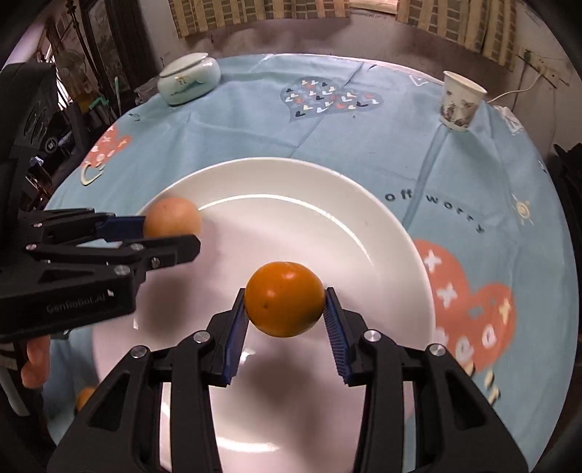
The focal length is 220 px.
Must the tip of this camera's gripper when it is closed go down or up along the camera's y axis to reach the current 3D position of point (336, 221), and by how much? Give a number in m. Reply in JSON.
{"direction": "up", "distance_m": 0.049}

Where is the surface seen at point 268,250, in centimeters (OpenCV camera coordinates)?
(-1.5, 1.0, 17.2)

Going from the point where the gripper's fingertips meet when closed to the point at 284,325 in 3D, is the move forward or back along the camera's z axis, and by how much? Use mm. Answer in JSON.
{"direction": "back", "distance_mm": 37}

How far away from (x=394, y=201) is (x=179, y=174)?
0.782 feet

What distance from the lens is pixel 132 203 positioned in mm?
231

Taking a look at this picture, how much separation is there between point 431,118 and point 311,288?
1.067ft

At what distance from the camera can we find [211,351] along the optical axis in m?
0.070

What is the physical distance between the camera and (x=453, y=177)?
19.5cm

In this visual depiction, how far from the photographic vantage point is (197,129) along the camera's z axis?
287mm

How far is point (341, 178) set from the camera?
162 millimetres

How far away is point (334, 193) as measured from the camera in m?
0.165

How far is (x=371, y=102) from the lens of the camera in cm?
27.9

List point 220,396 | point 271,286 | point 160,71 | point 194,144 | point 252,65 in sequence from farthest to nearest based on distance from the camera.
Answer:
point 160,71, point 252,65, point 194,144, point 220,396, point 271,286

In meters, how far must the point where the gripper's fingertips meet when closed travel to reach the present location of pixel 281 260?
0.043

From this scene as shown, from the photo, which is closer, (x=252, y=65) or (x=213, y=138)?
(x=213, y=138)

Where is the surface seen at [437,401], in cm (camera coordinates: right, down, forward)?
(4.3, 4.7, 4.0)

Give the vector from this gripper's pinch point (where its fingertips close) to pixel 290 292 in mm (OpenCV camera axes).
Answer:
(0, -13, -35)

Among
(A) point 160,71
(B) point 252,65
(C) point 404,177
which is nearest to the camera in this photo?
(C) point 404,177

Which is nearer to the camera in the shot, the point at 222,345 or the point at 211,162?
the point at 222,345

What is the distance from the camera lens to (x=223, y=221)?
186 mm

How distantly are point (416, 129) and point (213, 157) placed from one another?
267mm

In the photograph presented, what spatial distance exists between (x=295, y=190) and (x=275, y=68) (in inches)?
15.21

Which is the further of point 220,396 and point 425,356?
point 220,396

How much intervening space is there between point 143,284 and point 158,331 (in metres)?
0.047

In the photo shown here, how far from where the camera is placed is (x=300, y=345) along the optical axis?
0.445 ft

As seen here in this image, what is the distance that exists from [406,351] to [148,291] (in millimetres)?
193

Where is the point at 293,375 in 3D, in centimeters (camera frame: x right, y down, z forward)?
(0.3, 9.0, 12.6)
